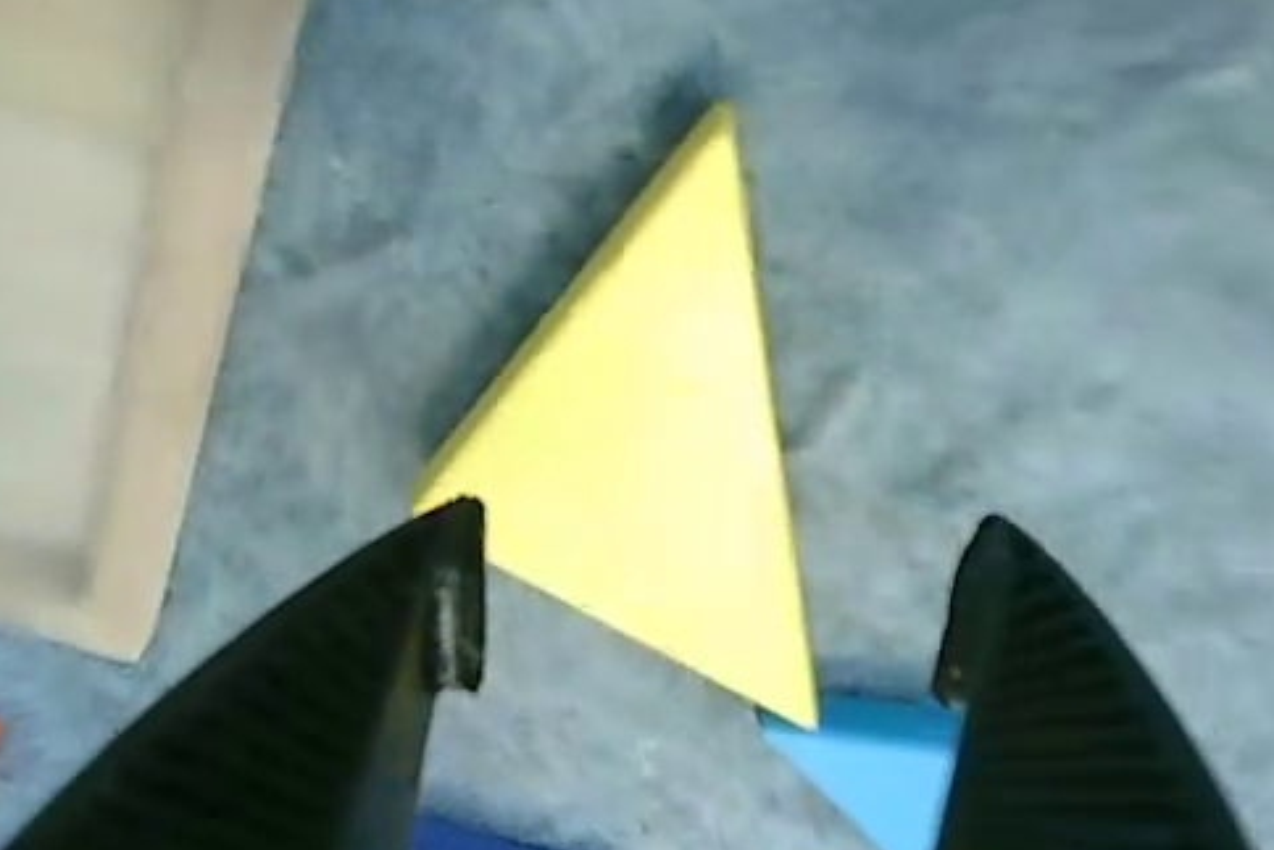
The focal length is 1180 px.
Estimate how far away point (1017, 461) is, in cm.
15.3
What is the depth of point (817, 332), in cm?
14.4
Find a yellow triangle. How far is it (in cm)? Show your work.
Pixel: (651, 432)
Edge pixels: (429, 464), (775, 414)
Apparent size = √((775 − 429)² + (464 − 414)²) = 350 px
Actual size ≈ 4.6 cm
Distance from the camera = focal length × actual size / apparent size = 1180 × 4.6 / 350 = 15.5 cm
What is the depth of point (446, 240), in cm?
14.3
